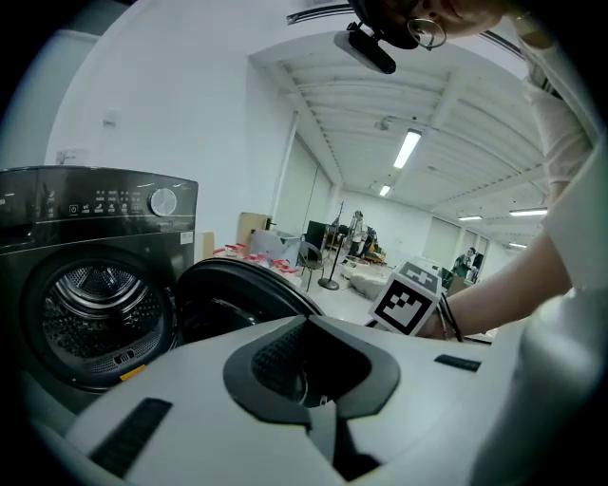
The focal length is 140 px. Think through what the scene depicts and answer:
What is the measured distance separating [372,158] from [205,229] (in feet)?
12.097

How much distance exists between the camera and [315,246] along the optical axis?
9.623 feet

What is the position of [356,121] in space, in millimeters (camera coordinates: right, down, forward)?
(904, -2125, 1927)

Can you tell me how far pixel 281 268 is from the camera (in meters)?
1.098

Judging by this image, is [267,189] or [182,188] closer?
[182,188]

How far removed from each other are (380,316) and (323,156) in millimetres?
3962

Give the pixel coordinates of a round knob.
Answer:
[162, 201]

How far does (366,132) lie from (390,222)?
12.146 feet

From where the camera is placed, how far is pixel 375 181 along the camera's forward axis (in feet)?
14.163

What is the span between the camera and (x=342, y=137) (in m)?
2.527

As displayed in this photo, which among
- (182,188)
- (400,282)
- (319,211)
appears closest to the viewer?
(400,282)

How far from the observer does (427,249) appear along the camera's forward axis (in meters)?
4.422

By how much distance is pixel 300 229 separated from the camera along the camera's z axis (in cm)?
372.7

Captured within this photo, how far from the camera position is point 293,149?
2345 mm

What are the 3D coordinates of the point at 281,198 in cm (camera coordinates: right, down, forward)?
(-40.9, -84.8, 252.1)

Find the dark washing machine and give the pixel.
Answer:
(89, 276)

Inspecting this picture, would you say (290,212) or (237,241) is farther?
(290,212)

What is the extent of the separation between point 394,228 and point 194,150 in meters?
5.861

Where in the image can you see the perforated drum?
(96, 308)

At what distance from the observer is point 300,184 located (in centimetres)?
302.6
